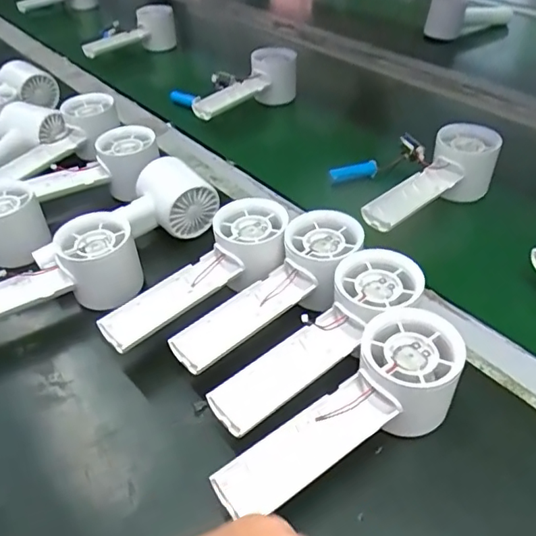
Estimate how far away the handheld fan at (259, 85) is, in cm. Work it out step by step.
Edge pixels: (191, 106), (296, 83)
Physical span ~ 13.4 cm
Span in pixels = sqrt((296 - 191)**2 + (106 - 83)**2) = 107 px
Focal length ~ 520 px
Distance from the camera = focal length * physical span / span in pixels = 520 * 13.4 / 107 = 65.1 cm
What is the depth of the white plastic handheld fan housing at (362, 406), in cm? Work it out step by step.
Edge pixels: (232, 518), (440, 316)
Physical span ~ 16.8 cm
Span in pixels = sqrt((440 - 232)**2 + (518 - 316)**2) = 290 px
Distance from the camera = focal length * physical span / span in pixels = 520 * 16.8 / 290 = 30.1 cm
